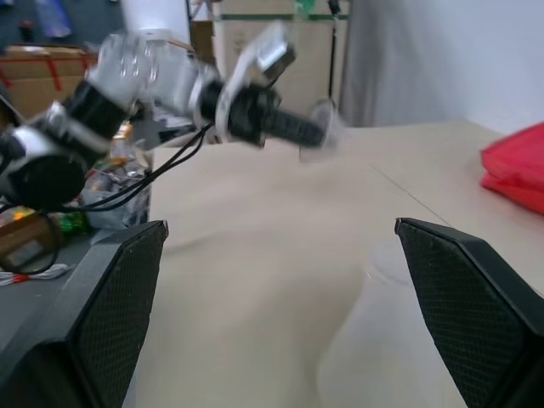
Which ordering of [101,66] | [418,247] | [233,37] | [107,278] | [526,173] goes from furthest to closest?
[233,37], [526,173], [101,66], [418,247], [107,278]

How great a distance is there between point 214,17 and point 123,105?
0.751m

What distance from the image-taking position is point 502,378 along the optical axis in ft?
0.197

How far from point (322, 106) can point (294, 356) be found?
0.245 m

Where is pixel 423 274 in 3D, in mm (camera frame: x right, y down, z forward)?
(41, 19, 88)

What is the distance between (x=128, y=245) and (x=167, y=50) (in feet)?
1.012

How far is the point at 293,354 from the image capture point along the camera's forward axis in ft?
0.944

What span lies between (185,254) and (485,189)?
1.655ft

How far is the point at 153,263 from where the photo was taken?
0.090m

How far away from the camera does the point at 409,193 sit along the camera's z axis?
55.4 centimetres

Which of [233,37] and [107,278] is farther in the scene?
[233,37]

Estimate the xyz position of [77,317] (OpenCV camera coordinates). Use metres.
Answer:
(-0.032, 0.020, 0.056)

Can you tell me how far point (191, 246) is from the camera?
16.50 inches

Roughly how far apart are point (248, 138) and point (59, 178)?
18.6 centimetres

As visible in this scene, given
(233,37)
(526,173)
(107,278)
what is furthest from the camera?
(233,37)

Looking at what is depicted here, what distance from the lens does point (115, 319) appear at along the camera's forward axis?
2.60 inches

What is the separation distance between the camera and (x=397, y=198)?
538 mm

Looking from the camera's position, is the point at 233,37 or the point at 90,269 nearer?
the point at 90,269

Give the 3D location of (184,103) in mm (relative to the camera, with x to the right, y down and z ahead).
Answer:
(-82, -99, 337)

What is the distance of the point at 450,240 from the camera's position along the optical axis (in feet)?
0.253

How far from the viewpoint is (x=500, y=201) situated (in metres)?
0.532

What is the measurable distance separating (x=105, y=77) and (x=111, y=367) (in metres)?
0.321
